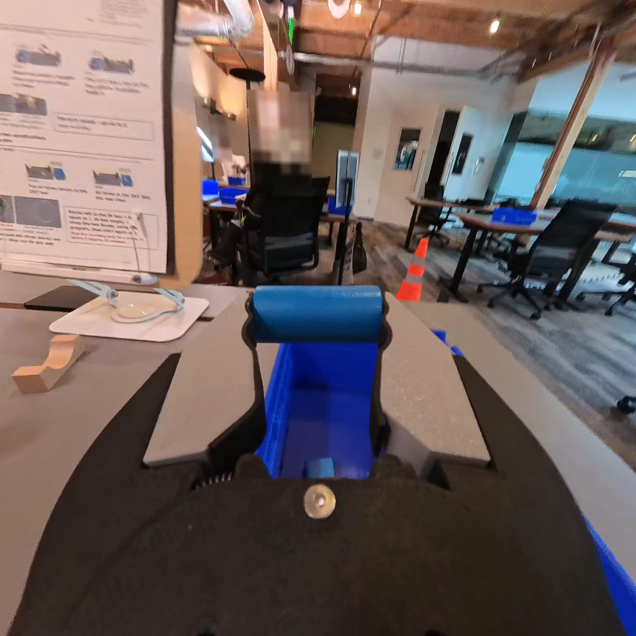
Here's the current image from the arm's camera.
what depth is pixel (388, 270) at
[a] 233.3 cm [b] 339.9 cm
b
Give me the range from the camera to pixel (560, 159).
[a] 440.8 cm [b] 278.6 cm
a
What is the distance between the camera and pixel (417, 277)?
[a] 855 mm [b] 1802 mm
b
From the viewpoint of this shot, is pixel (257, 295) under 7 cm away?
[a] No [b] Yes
a
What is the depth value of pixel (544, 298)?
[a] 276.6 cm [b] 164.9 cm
a
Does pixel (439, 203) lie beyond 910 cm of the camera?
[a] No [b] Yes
a
